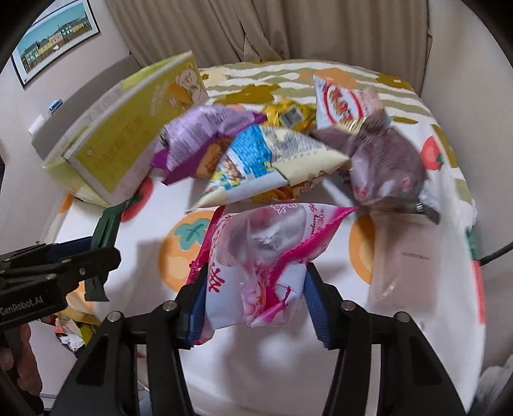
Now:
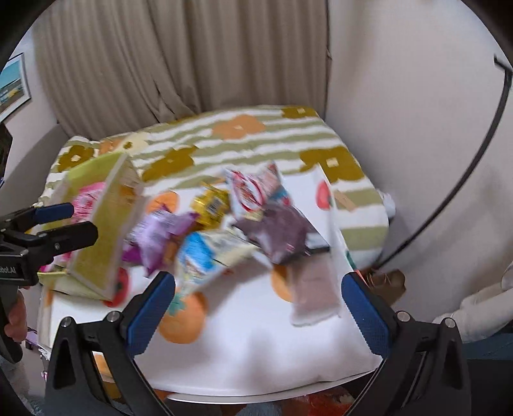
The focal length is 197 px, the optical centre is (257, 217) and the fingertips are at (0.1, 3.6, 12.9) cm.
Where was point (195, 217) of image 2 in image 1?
[258, 119]
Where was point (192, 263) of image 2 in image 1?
[231, 158]
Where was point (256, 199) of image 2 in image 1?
[353, 114]
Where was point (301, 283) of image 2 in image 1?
[395, 255]
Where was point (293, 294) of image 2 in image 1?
[377, 272]
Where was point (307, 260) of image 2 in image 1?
[411, 224]
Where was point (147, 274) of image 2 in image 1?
[167, 179]
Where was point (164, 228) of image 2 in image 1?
[211, 123]
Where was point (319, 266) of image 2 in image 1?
[424, 240]
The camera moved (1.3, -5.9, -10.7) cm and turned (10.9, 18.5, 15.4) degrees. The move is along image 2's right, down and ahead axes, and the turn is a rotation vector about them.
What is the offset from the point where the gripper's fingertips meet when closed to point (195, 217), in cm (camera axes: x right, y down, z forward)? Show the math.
Match in image 1: (258, 119)
Lens distortion: too large to triangulate
Depth ≈ 31.2 cm
Right of the camera ≈ -10.1 cm
Down from the camera ≈ -0.1 cm
Offset = (right, down, depth) - fingertips = (-10.1, -0.1, 31.2) - (0.1, 3.6, 12.9) = (-10.2, -3.7, 18.3) cm
Is that point where the fingertips would close? no
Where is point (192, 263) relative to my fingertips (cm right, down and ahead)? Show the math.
Match in image 1: (231, 158)
Lens distortion: small
With the camera's turn undone = (231, 158) rotated by (-10.9, -18.5, -15.4) degrees = (152, 211)
Disparity in y = 211 - 263 = -52 px
Pixels from centre = 211 - 217 = -6 px
Depth = (focal length · move down - pixels from centre · move ahead) / disparity = (197 · (-5.9) - (-6) · (-10.7)) / (-52) = (-1162.3 - 64.2) / (-52) = -1226.5 / (-52) = 23.6 cm
Right of the camera ≈ -8.2 cm
Down from the camera ≈ 5.7 cm
Offset = (right, down, depth) - fingertips = (-8.2, 5.7, 23.6) - (0.1, 3.6, 12.9) = (-8.3, 2.1, 10.7) cm
Is that point where the fingertips would close? no
